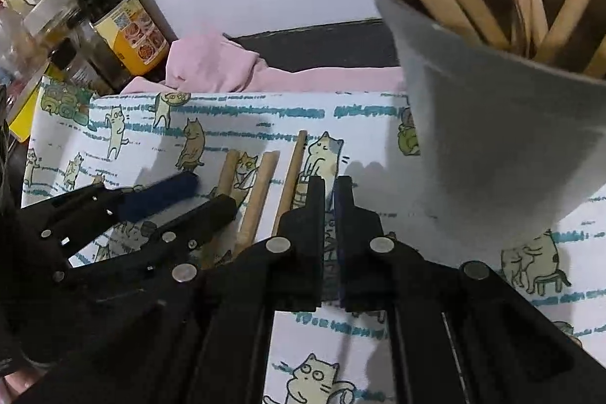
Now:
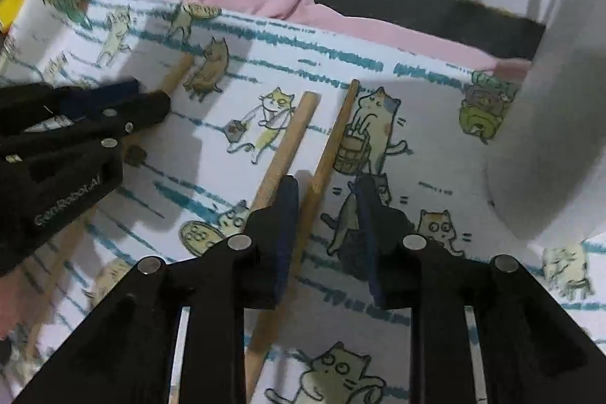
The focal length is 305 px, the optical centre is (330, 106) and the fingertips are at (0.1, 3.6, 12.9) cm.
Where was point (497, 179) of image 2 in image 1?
[438, 193]
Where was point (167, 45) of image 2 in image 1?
[155, 133]
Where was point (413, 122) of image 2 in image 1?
[355, 157]
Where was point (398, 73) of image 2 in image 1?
[338, 115]
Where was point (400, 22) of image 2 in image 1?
[341, 63]
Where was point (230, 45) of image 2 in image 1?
[203, 123]
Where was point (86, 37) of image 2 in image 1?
[94, 137]
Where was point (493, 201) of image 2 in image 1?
[435, 215]
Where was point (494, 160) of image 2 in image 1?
[433, 175]
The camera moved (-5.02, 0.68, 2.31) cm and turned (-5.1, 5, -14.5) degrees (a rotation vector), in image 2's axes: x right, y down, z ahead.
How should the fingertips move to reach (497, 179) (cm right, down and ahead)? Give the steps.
In image 1: (438, 193)
Lens distortion: too large to triangulate
Depth ≈ 11.9 cm
Right of the camera ≈ 7.5 cm
Down from the camera ≈ 3.3 cm
Offset = (right, down, depth) - fingertips = (7.5, 3.3, 11.9) - (0.1, 3.6, 12.9) = (7.4, -0.3, -1.0) cm
Between the fingers? no
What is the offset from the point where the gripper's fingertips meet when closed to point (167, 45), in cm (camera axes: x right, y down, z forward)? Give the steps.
In image 1: (155, 133)
Lens distortion: too large to triangulate
Depth ≈ 18.1 cm
Right of the camera ≈ -10.9 cm
Down from the camera ≈ -4.1 cm
Offset = (right, down, depth) - fingertips = (-10.9, -4.1, 18.1) - (0.1, 3.6, 12.9) = (-11.0, -7.7, 5.2) cm
Between the fingers? no
